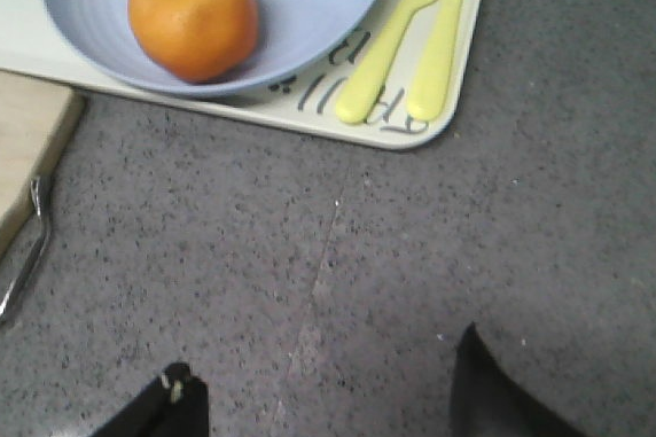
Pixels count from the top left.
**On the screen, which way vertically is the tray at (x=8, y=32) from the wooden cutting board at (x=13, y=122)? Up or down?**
up

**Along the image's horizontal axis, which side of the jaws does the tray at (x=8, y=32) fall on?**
left

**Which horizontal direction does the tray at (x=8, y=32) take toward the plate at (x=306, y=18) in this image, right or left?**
right

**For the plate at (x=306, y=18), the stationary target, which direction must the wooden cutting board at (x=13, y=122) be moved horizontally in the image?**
right

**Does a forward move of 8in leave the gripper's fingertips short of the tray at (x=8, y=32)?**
yes

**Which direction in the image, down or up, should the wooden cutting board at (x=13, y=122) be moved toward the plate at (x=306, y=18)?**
up

